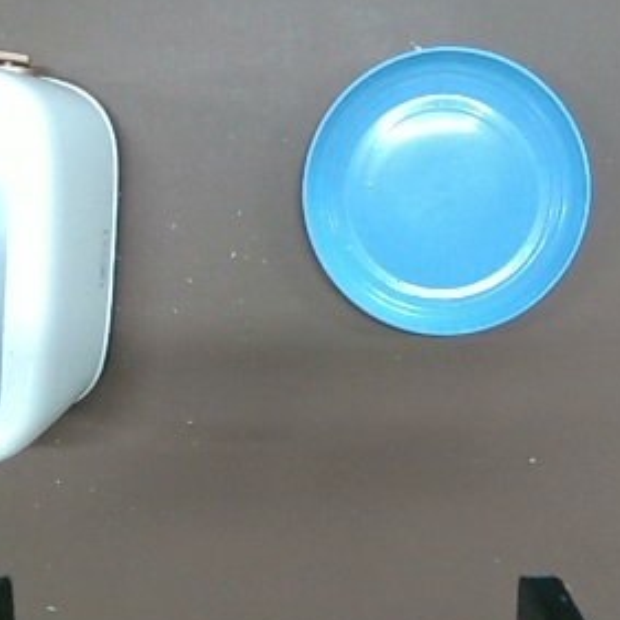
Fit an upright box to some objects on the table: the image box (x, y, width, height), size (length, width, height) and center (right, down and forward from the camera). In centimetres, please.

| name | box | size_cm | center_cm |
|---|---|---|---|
| blue plate | [302, 46, 289, 289] | [19.3, 19.3, 2.2] | [9.5, -8.2, 59.7] |

